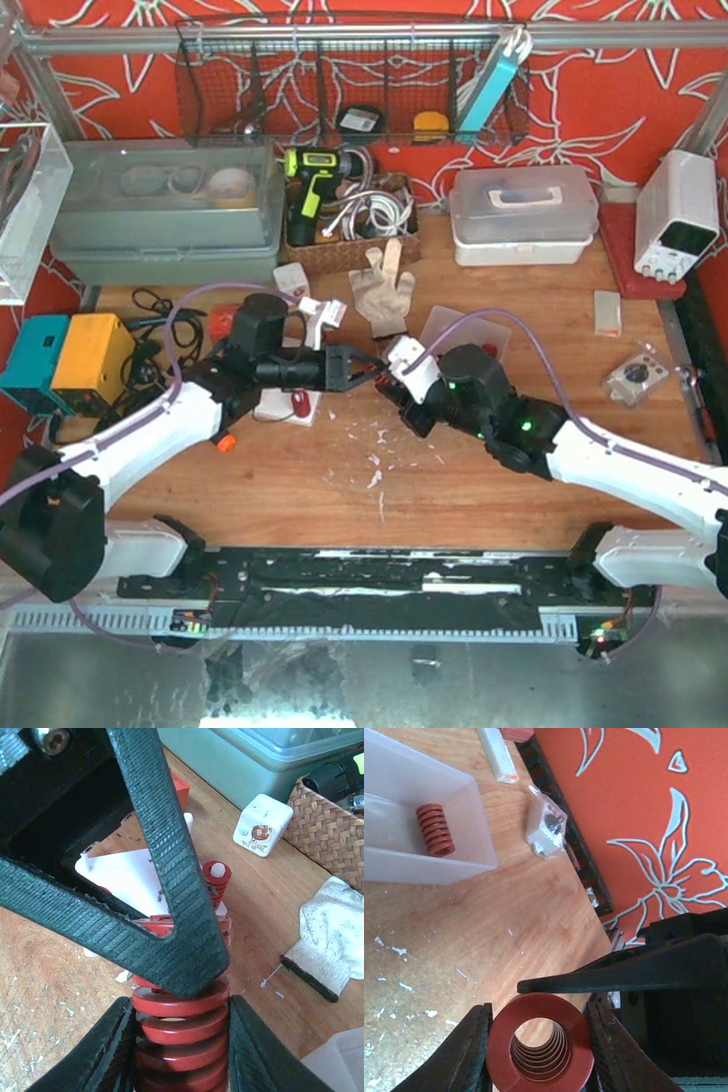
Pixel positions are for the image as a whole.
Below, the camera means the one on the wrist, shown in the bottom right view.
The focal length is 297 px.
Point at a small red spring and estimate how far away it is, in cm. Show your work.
Location: (434, 829)
Opposite edges: (421, 834), (448, 826)
Apparent size = √((448 − 421)² + (834 − 826)²) = 28 px
True size ≈ 2.9 cm
Depth = focal length × true size / apparent size = 297 × 2.9 / 28 = 30.8 cm
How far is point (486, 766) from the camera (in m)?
0.486
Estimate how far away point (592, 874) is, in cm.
69.5
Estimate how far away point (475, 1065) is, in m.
0.068
